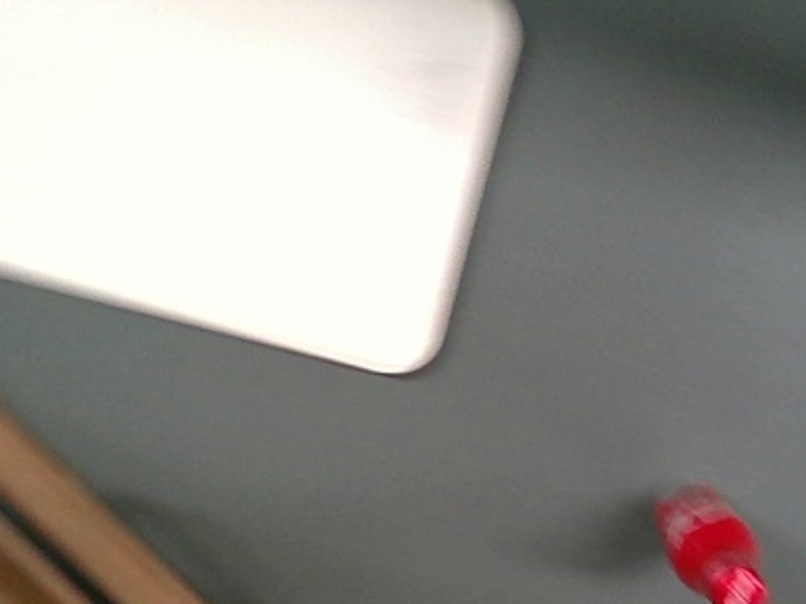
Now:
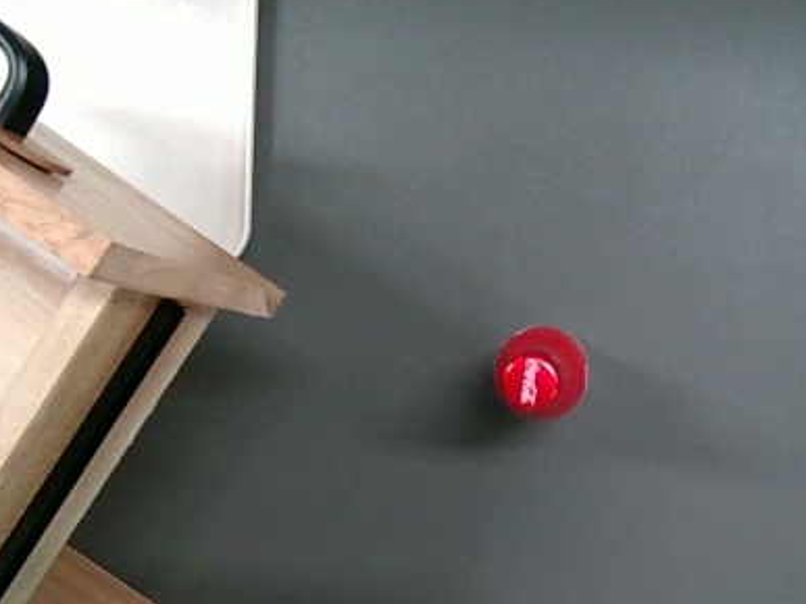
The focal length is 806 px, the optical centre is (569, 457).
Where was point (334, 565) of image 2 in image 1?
out of view
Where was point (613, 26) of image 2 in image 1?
out of view
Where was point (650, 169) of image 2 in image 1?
out of view
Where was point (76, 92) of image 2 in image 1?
[295, 196]
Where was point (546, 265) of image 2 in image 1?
[706, 428]
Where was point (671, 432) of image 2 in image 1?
[790, 594]
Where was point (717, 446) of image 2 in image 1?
out of view
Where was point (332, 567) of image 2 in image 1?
out of view
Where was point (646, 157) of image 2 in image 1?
out of view
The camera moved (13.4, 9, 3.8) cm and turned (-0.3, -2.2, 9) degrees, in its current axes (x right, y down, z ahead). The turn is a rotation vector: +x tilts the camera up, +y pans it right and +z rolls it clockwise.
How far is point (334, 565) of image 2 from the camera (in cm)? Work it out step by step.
Match in image 1: out of view, so can't triangulate
Depth ~ 58.9 cm
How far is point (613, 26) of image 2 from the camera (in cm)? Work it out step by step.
Match in image 1: out of view, so can't triangulate
Depth ~ 52.7 cm
